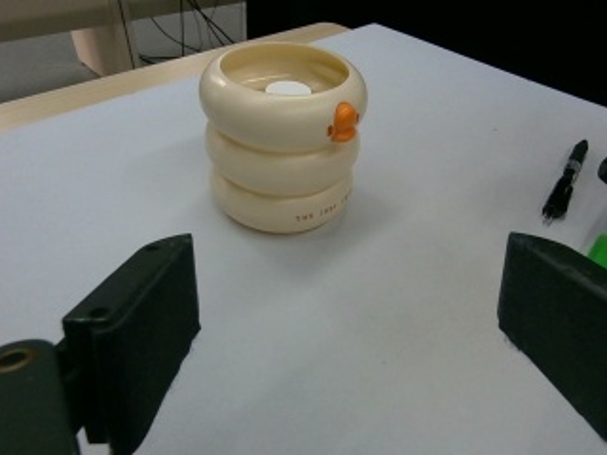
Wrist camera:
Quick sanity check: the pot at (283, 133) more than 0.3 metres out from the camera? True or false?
false
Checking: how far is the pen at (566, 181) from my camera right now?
0.331 metres
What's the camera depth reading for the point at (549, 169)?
0.363 metres
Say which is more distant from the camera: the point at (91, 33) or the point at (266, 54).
the point at (91, 33)
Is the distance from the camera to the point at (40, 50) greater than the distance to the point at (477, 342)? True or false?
true
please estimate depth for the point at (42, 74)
1.887 metres
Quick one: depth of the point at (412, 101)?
0.444 metres
